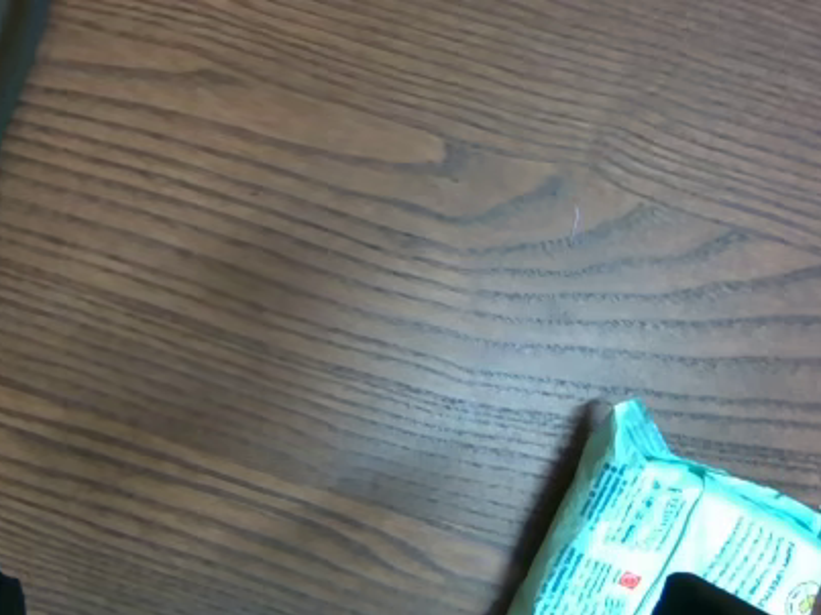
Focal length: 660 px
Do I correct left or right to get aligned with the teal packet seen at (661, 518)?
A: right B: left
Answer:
A
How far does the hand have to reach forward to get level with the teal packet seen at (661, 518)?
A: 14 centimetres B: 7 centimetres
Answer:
B
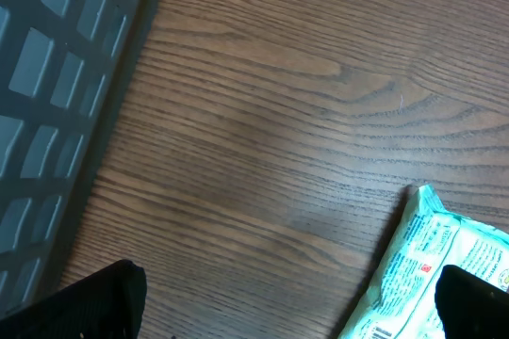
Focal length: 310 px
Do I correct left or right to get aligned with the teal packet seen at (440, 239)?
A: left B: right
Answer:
B
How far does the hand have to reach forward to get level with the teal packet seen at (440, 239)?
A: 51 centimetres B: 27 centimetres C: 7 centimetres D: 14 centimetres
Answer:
C
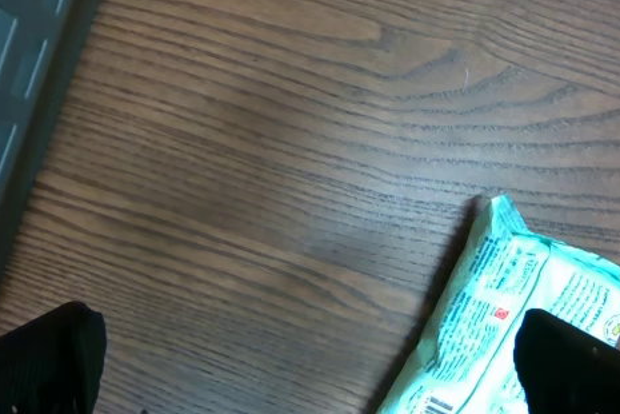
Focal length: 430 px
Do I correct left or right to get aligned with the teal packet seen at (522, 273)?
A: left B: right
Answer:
B
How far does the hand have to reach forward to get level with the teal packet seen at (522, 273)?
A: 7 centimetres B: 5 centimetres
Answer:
A
